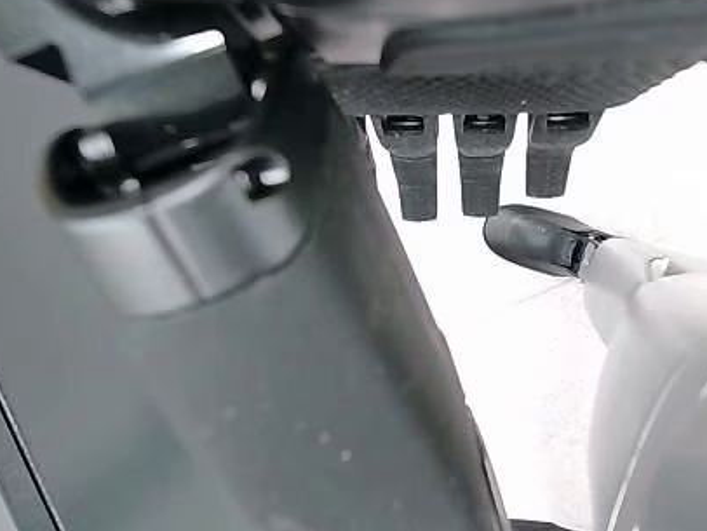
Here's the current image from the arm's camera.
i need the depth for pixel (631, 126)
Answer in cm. 52.1 centimeters.
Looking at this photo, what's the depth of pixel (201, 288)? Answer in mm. 63 millimeters.
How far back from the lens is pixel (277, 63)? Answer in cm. 6.6 centimeters.
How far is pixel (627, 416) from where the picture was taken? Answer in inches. 6.4 inches.
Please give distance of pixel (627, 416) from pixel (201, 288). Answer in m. 0.154 meters.
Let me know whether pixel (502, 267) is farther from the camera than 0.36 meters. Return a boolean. True
